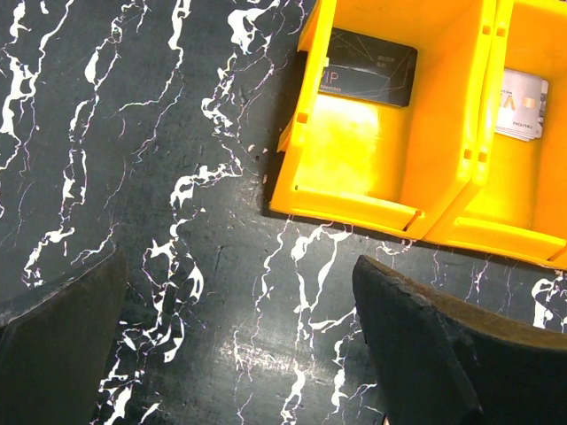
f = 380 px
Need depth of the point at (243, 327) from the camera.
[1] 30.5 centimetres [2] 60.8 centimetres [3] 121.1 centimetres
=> [1] 30.5 centimetres
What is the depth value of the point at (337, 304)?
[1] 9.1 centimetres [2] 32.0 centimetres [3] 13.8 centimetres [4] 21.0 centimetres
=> [2] 32.0 centimetres
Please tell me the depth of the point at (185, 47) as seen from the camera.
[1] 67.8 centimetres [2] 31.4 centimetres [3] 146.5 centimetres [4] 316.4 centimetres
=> [2] 31.4 centimetres
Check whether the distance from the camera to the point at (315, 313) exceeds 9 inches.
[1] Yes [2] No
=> [1] Yes
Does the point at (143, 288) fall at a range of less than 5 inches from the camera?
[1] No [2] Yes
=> [1] No
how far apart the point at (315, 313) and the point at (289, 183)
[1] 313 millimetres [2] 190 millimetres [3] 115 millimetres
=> [3] 115 millimetres
